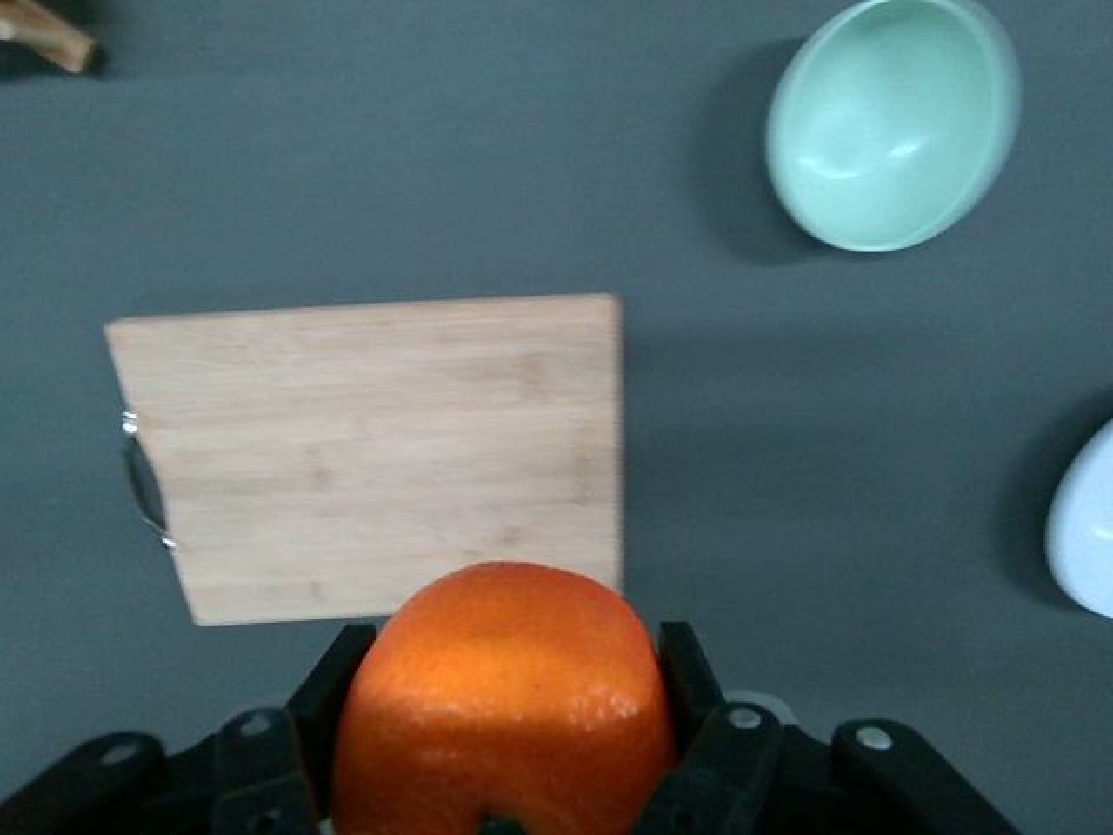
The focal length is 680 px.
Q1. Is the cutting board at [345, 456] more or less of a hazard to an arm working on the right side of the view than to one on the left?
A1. less

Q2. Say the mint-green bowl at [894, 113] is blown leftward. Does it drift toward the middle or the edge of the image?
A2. the middle

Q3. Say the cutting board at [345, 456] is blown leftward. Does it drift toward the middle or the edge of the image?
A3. the edge

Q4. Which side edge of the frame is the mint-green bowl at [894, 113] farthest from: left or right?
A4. left

